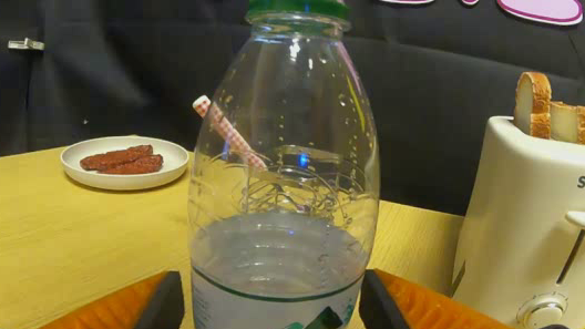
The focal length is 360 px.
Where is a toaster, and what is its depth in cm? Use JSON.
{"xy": [554, 220], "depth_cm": 14.8}
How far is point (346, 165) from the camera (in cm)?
10.7
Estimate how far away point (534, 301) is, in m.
0.152
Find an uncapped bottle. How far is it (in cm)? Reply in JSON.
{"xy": [285, 204], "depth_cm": 10.3}
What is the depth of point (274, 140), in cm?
10.4
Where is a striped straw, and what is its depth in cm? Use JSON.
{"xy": [227, 131], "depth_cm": 10.9}
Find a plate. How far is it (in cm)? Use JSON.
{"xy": [125, 182], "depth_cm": 44.9}
